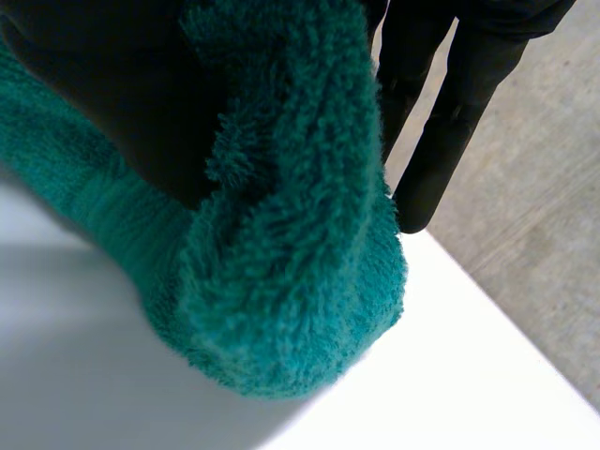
Along the viewing direction, how far away is point (497, 187) in millimetres? No need to be exact. Number only. 579
Estimate depth: point (478, 396). Answer in millimetres. No need to be exact. Number only. 248
What distance separates point (500, 342) from the camera in millimetres? No need to be exact. Number only. 393
